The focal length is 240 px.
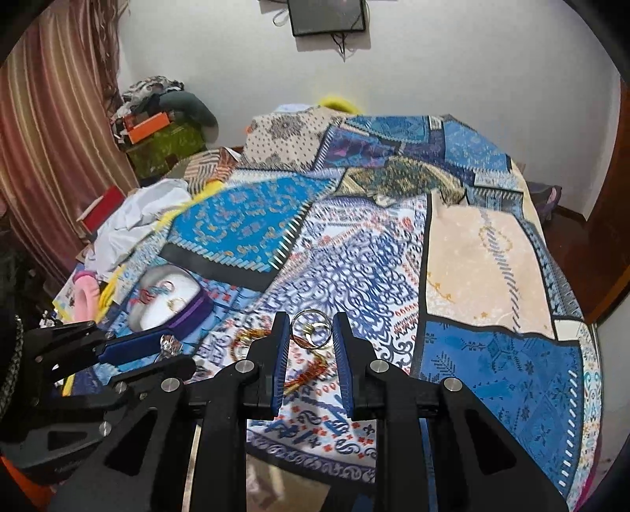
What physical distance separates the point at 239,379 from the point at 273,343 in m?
0.02

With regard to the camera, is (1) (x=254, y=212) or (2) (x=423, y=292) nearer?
(2) (x=423, y=292)

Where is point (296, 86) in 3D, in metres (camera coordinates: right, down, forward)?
(-0.063, -1.052, 1.197)

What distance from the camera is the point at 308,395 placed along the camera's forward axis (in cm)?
14.4

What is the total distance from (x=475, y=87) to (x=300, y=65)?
102.1 centimetres

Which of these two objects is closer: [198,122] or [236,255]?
[236,255]

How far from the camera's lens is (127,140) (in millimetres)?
1164

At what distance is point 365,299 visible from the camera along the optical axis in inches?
7.58

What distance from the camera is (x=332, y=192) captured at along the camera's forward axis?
413mm

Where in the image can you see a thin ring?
(311,323)

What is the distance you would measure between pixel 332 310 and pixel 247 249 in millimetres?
169

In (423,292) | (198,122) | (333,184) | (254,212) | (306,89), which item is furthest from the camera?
(198,122)

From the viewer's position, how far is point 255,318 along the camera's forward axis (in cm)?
19.4

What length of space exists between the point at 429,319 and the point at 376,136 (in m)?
0.60

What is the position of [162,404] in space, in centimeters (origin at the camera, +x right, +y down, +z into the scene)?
(-4.4, 4.3, 5.4)

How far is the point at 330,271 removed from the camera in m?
0.21

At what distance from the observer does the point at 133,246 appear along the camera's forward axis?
620mm

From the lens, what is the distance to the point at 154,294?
0.25m
